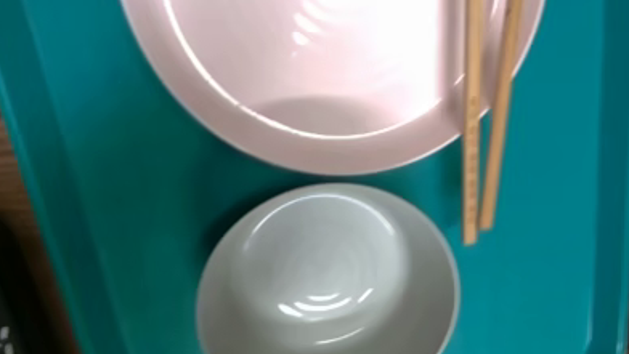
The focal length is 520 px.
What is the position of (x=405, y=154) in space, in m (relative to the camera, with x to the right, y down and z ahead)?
(0.043, -0.011, 0.246)

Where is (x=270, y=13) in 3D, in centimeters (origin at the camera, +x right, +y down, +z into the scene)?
(-1.9, -7.3, 24.3)

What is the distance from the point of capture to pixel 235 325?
0.259 m

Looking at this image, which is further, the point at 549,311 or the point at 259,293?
the point at 549,311

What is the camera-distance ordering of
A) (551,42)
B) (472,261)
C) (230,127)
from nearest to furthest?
1. (230,127)
2. (551,42)
3. (472,261)

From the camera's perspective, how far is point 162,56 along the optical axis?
231 mm

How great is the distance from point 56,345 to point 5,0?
16.3 centimetres

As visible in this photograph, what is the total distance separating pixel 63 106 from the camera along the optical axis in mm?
250

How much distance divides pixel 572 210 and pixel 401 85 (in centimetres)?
12.8

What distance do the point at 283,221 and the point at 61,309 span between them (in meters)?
0.120

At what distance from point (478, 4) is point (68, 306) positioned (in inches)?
9.23

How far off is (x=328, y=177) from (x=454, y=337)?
0.126 metres

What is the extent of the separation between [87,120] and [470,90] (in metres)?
0.174

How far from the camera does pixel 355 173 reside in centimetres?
24.4

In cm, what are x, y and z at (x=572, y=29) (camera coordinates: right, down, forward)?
(13.4, -7.7, 26.3)

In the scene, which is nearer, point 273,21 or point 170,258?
point 273,21

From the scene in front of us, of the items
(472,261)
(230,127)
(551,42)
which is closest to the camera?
(230,127)

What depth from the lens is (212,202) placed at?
10.45 inches

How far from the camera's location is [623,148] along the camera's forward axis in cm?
27.0

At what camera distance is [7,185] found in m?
0.257

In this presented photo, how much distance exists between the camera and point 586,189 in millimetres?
285

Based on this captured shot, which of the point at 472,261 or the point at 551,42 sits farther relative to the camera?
the point at 472,261

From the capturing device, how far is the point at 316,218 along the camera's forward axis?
266 mm
